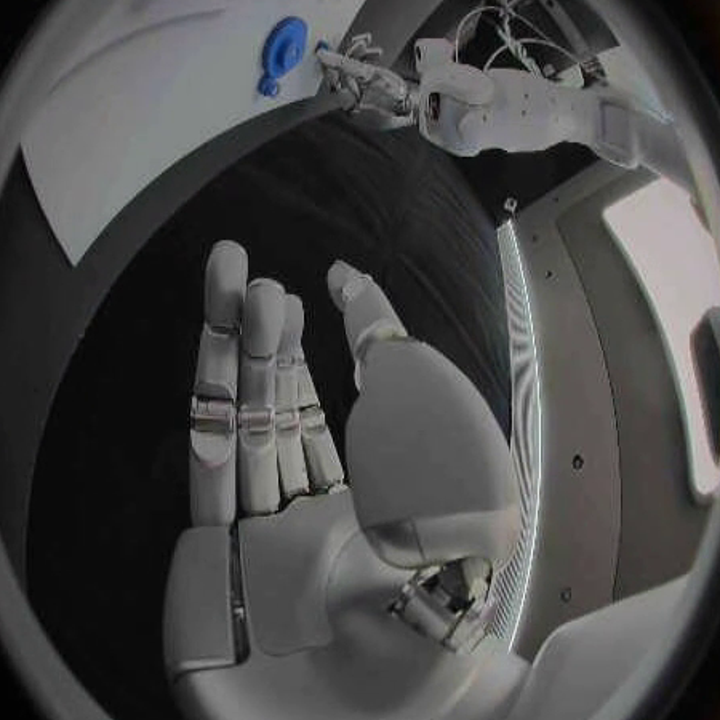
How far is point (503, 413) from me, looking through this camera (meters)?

about 1.297 m

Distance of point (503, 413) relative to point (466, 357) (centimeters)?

about 53.5 cm

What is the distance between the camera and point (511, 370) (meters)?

about 1.467 m

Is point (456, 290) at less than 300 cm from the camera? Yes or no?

yes

